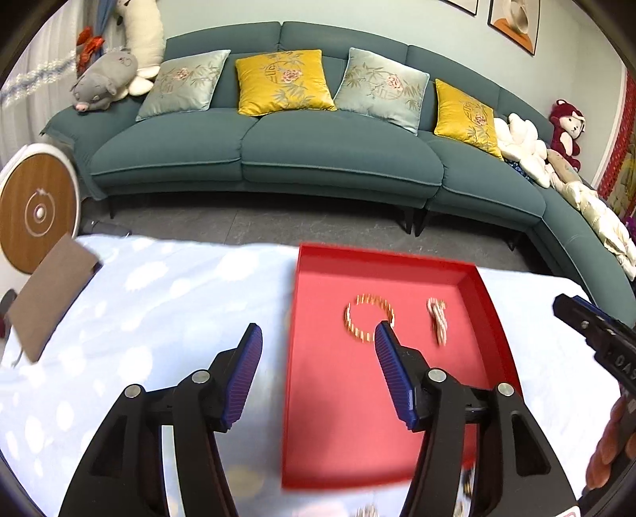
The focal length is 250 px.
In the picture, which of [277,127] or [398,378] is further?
[277,127]

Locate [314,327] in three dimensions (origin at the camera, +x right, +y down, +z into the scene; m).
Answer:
(-0.006, 0.063, 0.252)

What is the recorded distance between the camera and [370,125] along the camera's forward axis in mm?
835

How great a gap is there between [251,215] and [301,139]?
0.405 meters

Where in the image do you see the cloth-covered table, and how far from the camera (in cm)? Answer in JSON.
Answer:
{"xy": [159, 298], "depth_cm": 24.2}

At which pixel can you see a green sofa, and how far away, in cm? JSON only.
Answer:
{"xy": [278, 159], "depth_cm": 69.9}

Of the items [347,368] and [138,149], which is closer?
[347,368]

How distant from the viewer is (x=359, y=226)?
101.4cm

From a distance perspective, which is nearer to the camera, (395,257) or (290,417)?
(290,417)

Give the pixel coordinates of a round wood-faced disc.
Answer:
[38, 211]

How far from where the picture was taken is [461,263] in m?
0.284

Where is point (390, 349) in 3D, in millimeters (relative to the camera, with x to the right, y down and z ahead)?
(29, 33, 93)

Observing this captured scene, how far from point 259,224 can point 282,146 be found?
1.148ft

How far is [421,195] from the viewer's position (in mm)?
806

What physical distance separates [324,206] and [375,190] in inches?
12.81

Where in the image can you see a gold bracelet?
[349, 325]

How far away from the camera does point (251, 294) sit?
10.65 inches

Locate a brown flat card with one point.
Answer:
(48, 294)

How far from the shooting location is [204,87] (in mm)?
783

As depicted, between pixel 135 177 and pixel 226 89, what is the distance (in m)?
0.599

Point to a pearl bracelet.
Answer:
(438, 322)

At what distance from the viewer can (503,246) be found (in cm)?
109.7

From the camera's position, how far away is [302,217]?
1.010 meters
